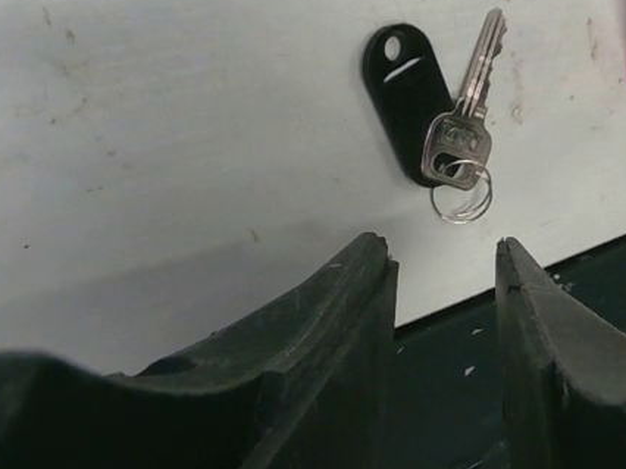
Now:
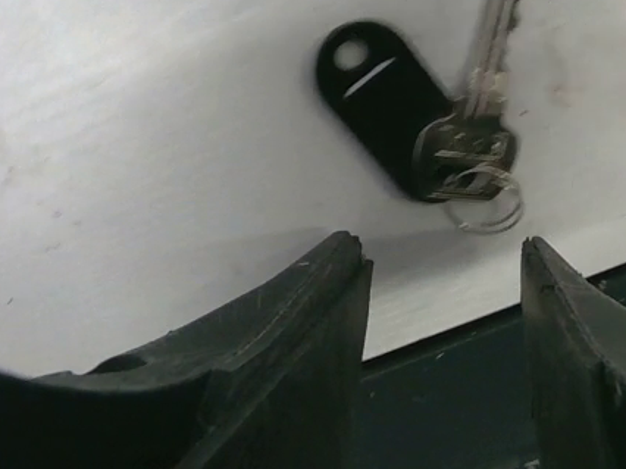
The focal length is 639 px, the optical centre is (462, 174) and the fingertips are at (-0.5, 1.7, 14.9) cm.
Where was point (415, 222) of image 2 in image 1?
[406, 204]
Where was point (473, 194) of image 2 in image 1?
[457, 182]
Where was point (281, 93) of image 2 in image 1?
[335, 70]
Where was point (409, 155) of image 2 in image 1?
[422, 139]
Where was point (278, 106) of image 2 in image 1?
[330, 81]
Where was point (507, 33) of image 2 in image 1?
[493, 56]
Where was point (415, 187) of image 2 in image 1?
[418, 169]
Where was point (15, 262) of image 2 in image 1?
[50, 200]
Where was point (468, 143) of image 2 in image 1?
[459, 137]
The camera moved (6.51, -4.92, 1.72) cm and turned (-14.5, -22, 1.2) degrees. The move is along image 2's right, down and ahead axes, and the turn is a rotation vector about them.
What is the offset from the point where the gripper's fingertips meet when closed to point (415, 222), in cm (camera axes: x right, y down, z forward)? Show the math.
Match in image 1: (406, 204)
Lens distortion: small
With the camera's turn undone = (406, 204) rotated by (14.5, 22, -1.2) degrees = (659, 35)
Disparity in x = 659 − 415 = 244 px
Pixels from centre = 659 − 462 = 197 px
Depth = (focal length × move right − pixels from centre × move ahead) / disparity = (639 × 6.51 − 197 × 1.72) / 244 = (4159.89 − 338.84) / 244 = 3821.05 / 244 = 15.7 cm
Right of the camera = (x − centre x) × depth / focal length = (415 − 462) × 15.7 / 639 = -1.2 cm
Down from the camera = (y − centre y) × depth / focal length = (222 − 174) × 15.7 / 639 = 1.2 cm
Offset = (right, down, depth) − fingertips = (-1.2, 1.2, 15.7) − (-0.5, 1.7, 14.9) = (-0.7, -0.5, 0.8) cm
Between the fingers? maybe
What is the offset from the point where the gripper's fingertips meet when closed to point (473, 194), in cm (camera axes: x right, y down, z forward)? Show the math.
Match in image 1: (457, 182)
Lens distortion: small
With the camera's turn undone = (457, 182) rotated by (14.5, 22, -1.2) degrees = (718, 7)
Disparity in x = 718 − 473 = 245 px
Pixels from centre = 718 − 462 = 256 px
Depth = (focal length × move right − pixels from centre × move ahead) / disparity = (639 × 6.51 − 256 × 1.72) / 245 = (4159.89 − 440.32) / 245 = 3719.57 / 245 = 15.2 cm
Right of the camera = (x − centre x) × depth / focal length = (473 − 462) × 15.2 / 639 = 0.3 cm
Down from the camera = (y − centre y) × depth / focal length = (194 − 174) × 15.2 / 639 = 0.5 cm
Offset = (right, down, depth) − fingertips = (0.3, 0.5, 15.2) − (-0.5, 1.7, 14.9) = (0.8, -1.2, 0.3) cm
Between the fingers? maybe
